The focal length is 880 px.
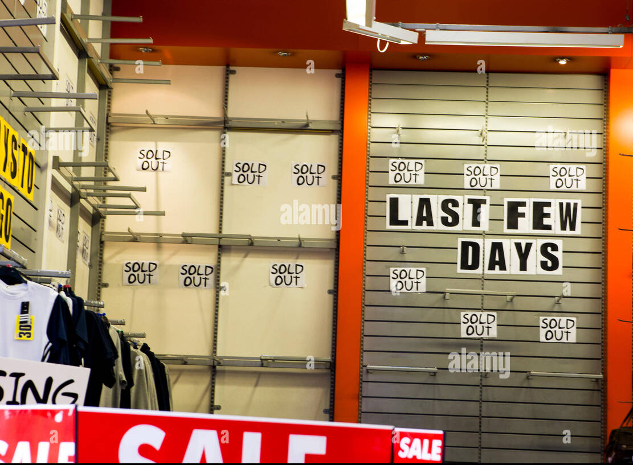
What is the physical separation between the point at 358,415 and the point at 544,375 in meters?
1.80

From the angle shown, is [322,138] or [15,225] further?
[322,138]

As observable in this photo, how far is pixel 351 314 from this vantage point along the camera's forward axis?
841 centimetres

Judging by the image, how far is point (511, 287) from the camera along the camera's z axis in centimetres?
853

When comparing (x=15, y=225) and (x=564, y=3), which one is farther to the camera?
(x=564, y=3)

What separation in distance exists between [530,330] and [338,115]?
2.82 m

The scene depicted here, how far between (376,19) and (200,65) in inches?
73.2

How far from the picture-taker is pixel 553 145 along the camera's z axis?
28.7 feet

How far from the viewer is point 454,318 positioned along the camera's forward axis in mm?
8492

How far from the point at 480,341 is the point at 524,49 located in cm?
280

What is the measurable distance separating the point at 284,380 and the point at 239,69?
3176mm

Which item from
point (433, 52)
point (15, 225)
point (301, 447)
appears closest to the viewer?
point (301, 447)

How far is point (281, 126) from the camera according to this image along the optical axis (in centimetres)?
881

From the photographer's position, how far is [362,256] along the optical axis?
27.9ft

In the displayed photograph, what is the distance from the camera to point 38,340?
4529 millimetres

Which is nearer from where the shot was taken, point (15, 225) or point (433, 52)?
point (15, 225)

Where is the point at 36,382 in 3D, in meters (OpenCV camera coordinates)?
(-1.05, 0.56, 3.30)

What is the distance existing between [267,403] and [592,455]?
3.07 metres

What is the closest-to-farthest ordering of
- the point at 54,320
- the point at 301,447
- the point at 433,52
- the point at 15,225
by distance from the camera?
the point at 301,447 → the point at 54,320 → the point at 15,225 → the point at 433,52

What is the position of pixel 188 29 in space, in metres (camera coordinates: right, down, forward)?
(-1.25, -1.99, 8.65)

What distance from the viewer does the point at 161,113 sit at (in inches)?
352

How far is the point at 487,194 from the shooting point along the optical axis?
8.67 m

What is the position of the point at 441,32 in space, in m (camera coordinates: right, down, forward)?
(0.94, -1.51, 6.69)
